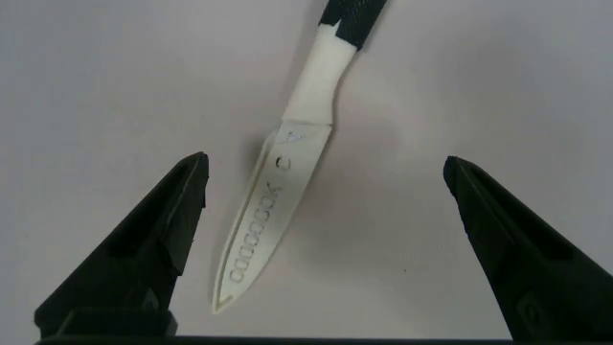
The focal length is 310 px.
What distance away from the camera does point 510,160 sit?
15.2 cm

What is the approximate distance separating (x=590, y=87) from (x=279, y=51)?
0.150m

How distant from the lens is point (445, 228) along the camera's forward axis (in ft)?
0.510

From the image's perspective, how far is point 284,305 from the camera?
159 mm

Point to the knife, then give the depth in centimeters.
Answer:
(273,216), 15.3 centimeters

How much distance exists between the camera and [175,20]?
14.4 centimetres

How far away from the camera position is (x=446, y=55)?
14.6 centimetres

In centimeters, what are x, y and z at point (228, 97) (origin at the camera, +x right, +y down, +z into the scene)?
(-3.6, -3.5, 14.7)

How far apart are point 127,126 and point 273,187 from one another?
0.075 m

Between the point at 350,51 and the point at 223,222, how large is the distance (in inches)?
3.95

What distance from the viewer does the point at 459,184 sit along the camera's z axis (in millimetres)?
110

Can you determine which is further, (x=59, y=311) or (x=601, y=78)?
(x=601, y=78)

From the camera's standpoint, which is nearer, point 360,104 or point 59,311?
point 59,311

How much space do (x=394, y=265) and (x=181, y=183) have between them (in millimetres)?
111

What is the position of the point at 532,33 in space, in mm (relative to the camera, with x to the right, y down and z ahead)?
(107, -65, 146)

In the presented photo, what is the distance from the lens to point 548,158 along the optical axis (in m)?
0.152

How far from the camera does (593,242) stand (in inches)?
6.16
